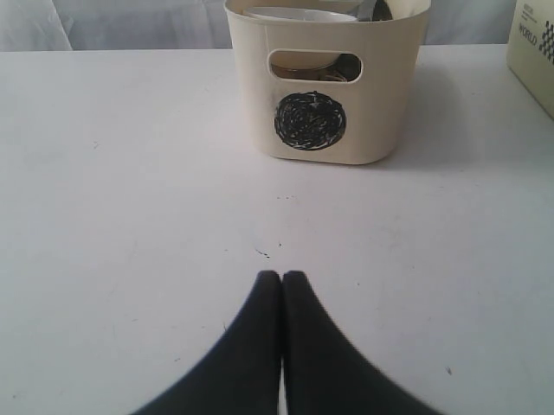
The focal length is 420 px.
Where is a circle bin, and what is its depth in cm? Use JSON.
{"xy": [344, 123], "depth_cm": 38.4}
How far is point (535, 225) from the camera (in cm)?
34.6
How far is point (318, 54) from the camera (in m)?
0.379
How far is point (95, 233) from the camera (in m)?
0.361
